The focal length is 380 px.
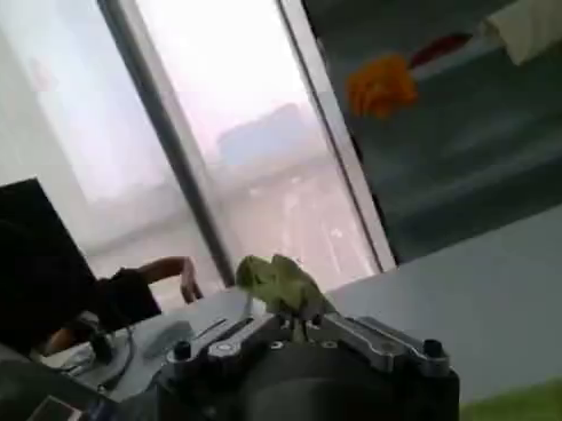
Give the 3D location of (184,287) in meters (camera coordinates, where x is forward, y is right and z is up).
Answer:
(1.347, -0.347, -0.278)

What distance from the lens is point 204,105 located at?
5.653 feet

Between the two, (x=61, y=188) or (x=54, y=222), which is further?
(x=61, y=188)

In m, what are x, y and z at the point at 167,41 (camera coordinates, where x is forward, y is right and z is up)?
(1.670, -0.506, 0.751)

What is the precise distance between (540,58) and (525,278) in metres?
1.327

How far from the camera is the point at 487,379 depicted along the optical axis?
0.352m

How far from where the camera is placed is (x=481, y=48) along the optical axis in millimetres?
1089

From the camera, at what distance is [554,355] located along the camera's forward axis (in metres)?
0.347

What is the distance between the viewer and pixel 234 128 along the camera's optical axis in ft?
5.695

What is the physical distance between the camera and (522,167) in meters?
1.116

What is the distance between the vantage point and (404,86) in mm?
1087

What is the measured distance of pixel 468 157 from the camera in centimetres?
136.4

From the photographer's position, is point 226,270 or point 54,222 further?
point 226,270

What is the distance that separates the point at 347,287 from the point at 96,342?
0.511 m

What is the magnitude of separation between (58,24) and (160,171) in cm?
78.6

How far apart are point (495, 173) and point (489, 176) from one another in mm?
20

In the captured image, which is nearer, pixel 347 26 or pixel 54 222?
pixel 54 222
